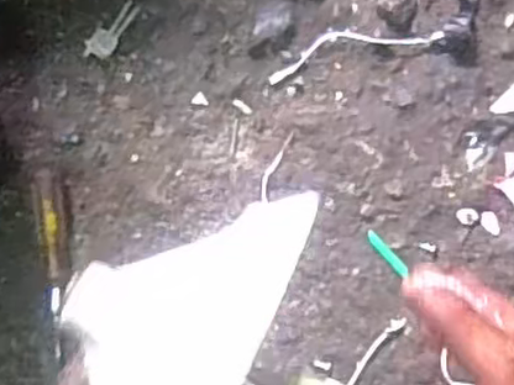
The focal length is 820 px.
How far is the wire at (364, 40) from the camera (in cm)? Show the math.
Edge pixels: (268, 76), (443, 31)
Physical size ≈ 11.8 cm
Apparent size = sqrt((443 - 268)^2 + (76 - 31)^2) = 181 px
Depth = focal length * physical size / apparent size = 820 * 11.8 / 181 = 53.5 cm
